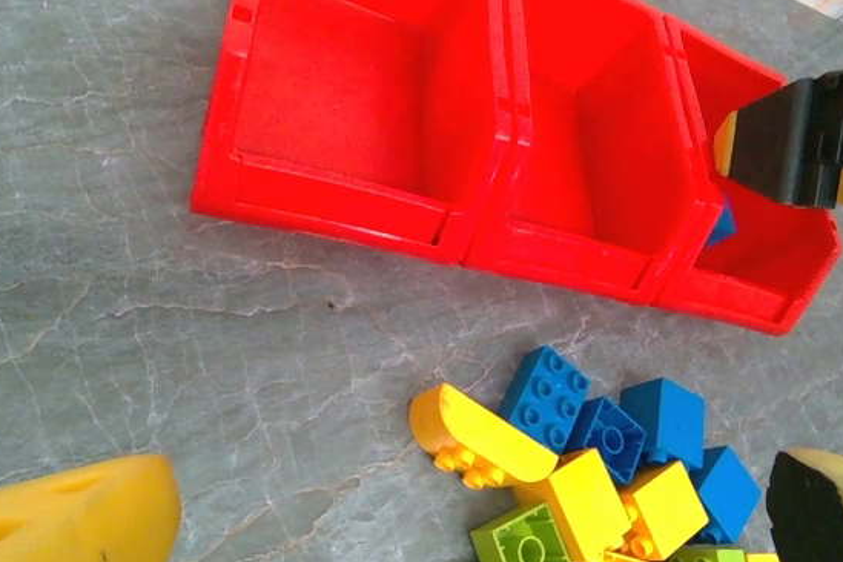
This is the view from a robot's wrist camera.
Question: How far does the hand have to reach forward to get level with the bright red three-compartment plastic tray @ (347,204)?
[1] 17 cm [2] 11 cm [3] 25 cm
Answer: 1

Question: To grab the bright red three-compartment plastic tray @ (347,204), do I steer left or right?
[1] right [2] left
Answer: 2

